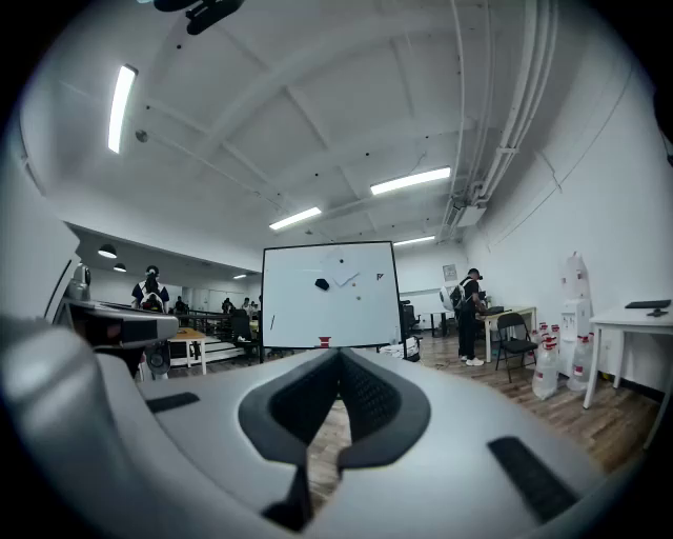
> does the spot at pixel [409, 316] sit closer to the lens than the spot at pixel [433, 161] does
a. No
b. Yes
a
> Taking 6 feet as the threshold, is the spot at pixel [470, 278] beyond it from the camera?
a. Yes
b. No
a
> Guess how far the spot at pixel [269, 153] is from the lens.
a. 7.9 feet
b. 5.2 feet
a
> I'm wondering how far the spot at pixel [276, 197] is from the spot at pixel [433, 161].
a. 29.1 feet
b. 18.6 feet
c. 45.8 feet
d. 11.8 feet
d
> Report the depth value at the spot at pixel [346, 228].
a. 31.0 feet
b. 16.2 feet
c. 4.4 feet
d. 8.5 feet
b
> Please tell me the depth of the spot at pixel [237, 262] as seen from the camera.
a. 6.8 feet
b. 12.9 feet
b
